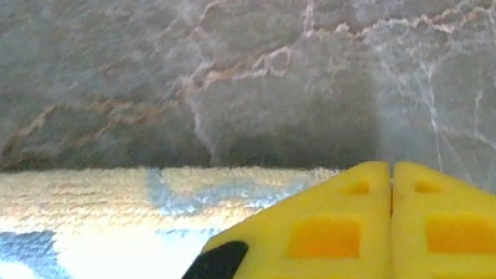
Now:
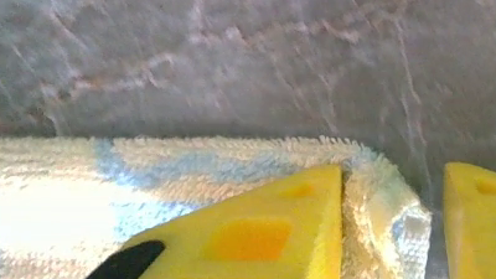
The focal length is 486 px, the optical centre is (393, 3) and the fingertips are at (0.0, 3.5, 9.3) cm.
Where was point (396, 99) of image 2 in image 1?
[490, 84]
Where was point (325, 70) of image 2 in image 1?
[425, 59]
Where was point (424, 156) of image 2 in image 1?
out of view
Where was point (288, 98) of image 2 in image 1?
[392, 84]
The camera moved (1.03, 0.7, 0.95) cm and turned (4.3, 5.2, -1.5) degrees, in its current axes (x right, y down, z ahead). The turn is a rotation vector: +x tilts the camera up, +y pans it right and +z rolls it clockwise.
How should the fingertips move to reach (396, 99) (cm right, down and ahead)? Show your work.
In image 1: (490, 84)
Lens distortion: small
Without the rotation = (490, 84) rotated by (-4.3, -5.2, 1.5) degrees = (443, 123)
Disparity in x = 443 − 396 = 47 px
Pixels from centre = 443 − 393 = 50 px
Depth = (focal length × move right − pixels from centre × move ahead) / disparity = (486 × 1.03 − 50 × 0.95) / 47 = (500.58 − 47.5) / 47 = 453.08 / 47 = 9.6 cm
Right of the camera = (x − centre x) × depth / focal length = (396 − 393) × 9.6 / 486 = 0.1 cm
Down from the camera = (y − centre y) × depth / focal length = (99 − 3) × 9.6 / 486 = 1.9 cm
From the fingertips = (right, down, depth) − fingertips = (0.1, 1.9, 9.6) − (0.0, 3.5, 9.3) = (0.1, -1.6, 0.3) cm
Is that point where the fingertips would close? maybe
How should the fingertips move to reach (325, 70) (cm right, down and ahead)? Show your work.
In image 1: (425, 59)
Lens distortion: small
Without the rotation = (425, 59) rotated by (-4.3, -5.2, 1.5) degrees = (379, 96)
Disparity in x = 379 − 325 = 54 px
Pixels from centre = 379 − 393 = -14 px
Depth = (focal length × move right − pixels from centre × move ahead) / disparity = (486 × 1.03 − (-14) × 0.95) / 54 = (500.58 − (-13.3)) / 54 = 513.88 / 54 = 9.5 cm
Right of the camera = (x − centre x) × depth / focal length = (325 − 393) × 9.5 / 486 = -1.3 cm
Down from the camera = (y − centre y) × depth / focal length = (70 − 3) × 9.5 / 486 = 1.3 cm
From the fingertips = (right, down, depth) − fingertips = (-1.3, 1.3, 9.5) − (0.0, 3.5, 9.3) = (-1.3, -2.2, 0.2) cm
Is that point where the fingertips would close? no
